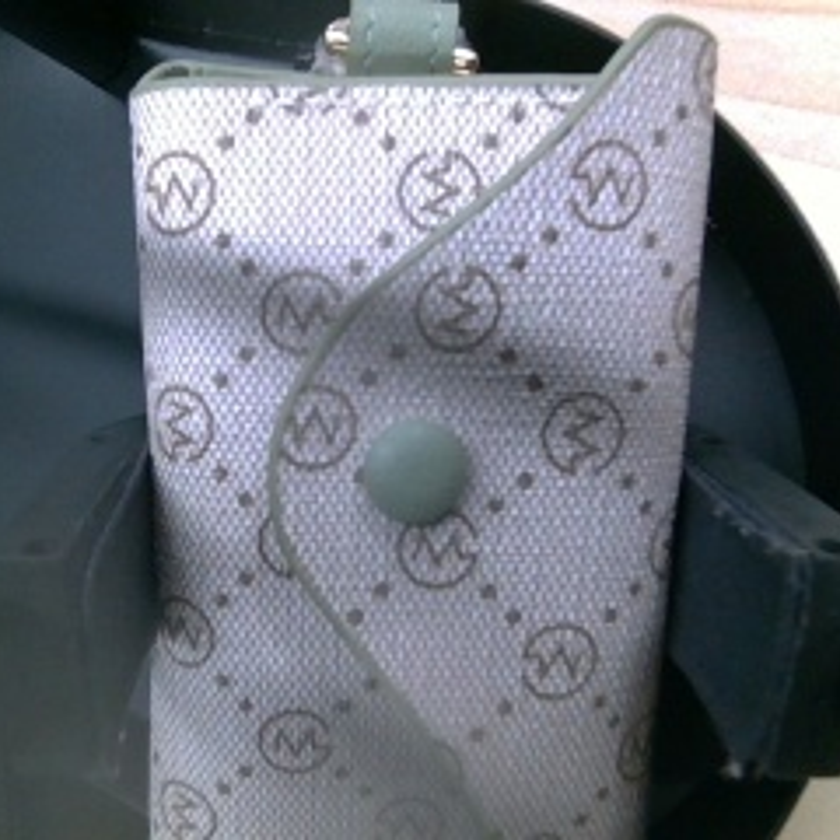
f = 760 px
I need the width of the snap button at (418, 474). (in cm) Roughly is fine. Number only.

1

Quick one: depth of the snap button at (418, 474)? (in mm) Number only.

75

